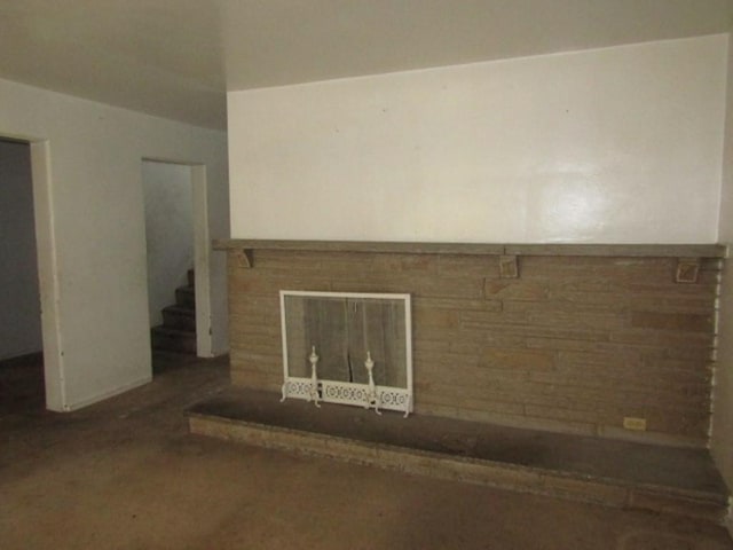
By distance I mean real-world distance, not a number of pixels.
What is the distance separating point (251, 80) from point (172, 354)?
3.13m

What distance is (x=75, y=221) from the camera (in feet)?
11.8

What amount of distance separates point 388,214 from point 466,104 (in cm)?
76

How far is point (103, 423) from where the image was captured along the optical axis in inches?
133

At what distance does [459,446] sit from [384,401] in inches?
22.5

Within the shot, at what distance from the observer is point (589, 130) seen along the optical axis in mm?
2582

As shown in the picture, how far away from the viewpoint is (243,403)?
3.25m

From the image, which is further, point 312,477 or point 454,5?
point 312,477

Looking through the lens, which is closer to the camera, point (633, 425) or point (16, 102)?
point (633, 425)

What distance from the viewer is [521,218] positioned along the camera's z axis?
272 centimetres

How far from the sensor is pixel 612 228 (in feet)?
8.47

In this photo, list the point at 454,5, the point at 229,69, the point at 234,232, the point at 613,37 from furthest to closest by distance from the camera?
the point at 234,232, the point at 229,69, the point at 613,37, the point at 454,5

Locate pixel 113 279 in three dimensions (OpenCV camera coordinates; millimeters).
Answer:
(-1986, 32, 3934)

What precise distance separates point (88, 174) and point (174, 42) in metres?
1.70

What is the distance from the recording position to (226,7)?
205cm

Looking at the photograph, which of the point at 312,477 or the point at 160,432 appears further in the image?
the point at 160,432

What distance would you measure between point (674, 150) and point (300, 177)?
2.07 metres

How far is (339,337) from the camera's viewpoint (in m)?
3.13

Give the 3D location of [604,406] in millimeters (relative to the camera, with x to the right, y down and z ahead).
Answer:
(1266, 698, 2664)

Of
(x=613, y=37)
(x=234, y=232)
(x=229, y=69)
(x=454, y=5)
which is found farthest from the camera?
(x=234, y=232)

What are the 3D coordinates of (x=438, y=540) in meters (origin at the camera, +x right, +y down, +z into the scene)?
(0.30, 1.13, 2.12)

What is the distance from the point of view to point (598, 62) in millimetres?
2551

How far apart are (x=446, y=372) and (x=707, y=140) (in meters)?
1.78
